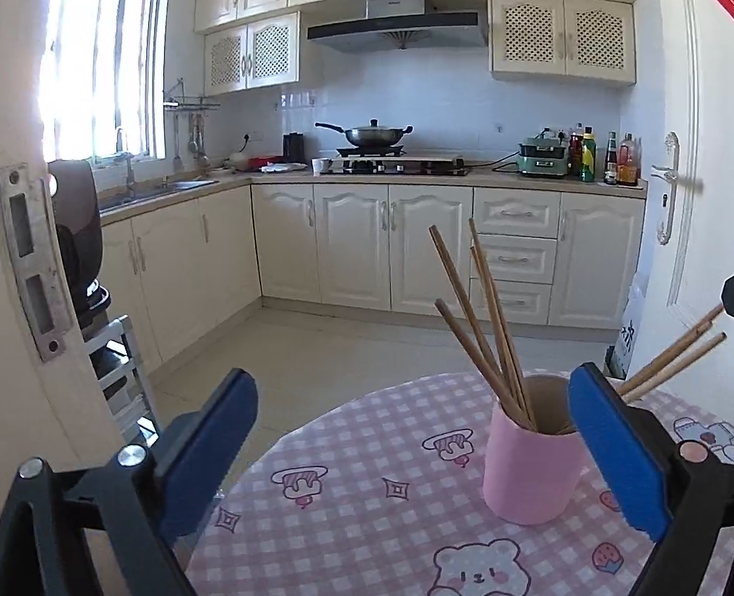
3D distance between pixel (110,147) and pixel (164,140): 0.39 metres
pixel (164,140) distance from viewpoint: 2.12 metres
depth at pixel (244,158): 2.55 metres
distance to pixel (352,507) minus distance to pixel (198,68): -1.88 metres
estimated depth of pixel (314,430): 0.42 metres
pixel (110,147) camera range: 1.81 metres
